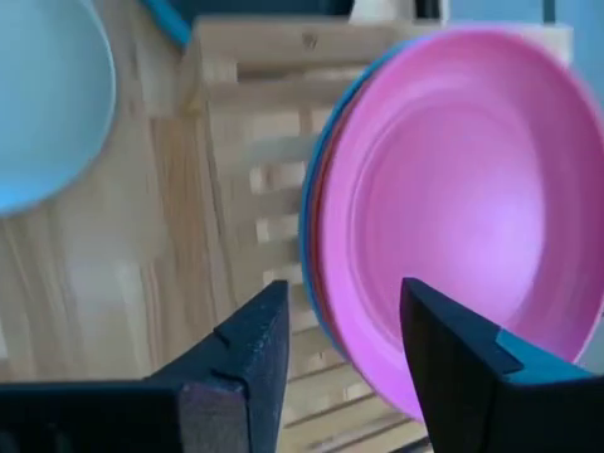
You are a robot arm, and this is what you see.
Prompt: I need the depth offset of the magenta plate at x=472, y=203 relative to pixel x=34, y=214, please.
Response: around -4 inches

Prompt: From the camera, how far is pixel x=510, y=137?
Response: around 8 inches

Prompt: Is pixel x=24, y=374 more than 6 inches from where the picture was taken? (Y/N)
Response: Y

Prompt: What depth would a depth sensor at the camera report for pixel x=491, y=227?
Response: around 8 inches

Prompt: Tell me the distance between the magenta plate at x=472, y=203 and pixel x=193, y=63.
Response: around 6 inches

